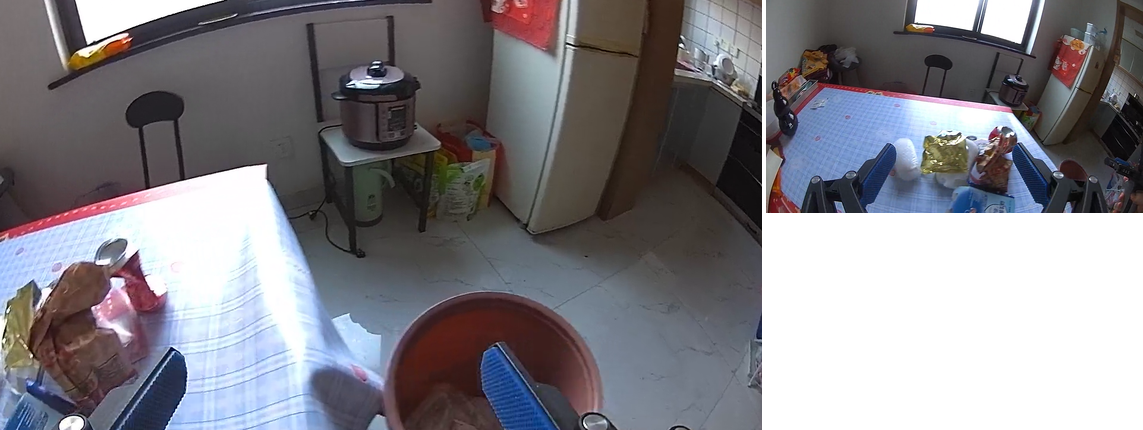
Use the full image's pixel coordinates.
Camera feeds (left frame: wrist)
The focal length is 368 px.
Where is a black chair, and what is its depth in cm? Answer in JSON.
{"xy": [155, 109], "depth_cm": 109.3}
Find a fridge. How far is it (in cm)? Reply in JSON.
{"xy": [565, 84], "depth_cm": 99.7}
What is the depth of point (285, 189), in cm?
168.6
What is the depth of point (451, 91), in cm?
156.4
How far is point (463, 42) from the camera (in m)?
1.41
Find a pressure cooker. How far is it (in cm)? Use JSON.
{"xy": [378, 102], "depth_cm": 111.1}
